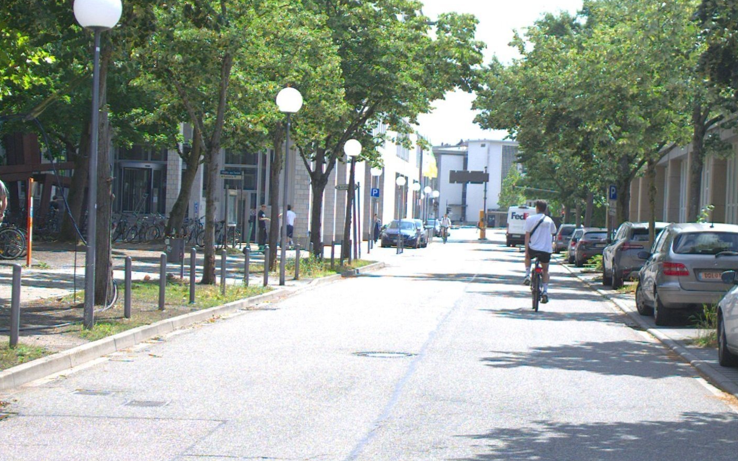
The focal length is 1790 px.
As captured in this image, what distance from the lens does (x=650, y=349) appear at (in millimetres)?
23604

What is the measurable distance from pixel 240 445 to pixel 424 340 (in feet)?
36.6

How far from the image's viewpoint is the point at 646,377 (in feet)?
62.2

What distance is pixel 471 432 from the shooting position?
13499 mm

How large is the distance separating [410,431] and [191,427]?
5.42ft

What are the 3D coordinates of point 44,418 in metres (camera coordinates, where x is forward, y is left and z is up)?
(13.75, 2.51, -1.44)

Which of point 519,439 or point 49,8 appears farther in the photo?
point 49,8

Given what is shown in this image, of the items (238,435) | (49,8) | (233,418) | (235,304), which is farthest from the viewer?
(235,304)

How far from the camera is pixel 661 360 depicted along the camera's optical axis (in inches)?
849

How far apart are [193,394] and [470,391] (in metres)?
2.68

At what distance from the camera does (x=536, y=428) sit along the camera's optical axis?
1395 cm

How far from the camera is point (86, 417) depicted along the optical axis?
13.8 meters

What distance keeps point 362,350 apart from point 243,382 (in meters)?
4.41

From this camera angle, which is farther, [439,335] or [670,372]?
[439,335]

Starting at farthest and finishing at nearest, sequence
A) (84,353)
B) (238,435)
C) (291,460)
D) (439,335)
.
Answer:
(439,335) > (84,353) > (238,435) > (291,460)

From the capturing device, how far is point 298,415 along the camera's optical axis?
565 inches

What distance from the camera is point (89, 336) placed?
19801 millimetres

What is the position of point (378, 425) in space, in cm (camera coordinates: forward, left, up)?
(1387, -7, -150)

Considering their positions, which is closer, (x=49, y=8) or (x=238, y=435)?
(x=238, y=435)

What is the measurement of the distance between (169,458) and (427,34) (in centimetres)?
4053

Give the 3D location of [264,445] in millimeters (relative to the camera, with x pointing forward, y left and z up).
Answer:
(12493, 731, -1491)

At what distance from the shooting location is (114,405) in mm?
14671

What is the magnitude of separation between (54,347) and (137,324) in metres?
3.52
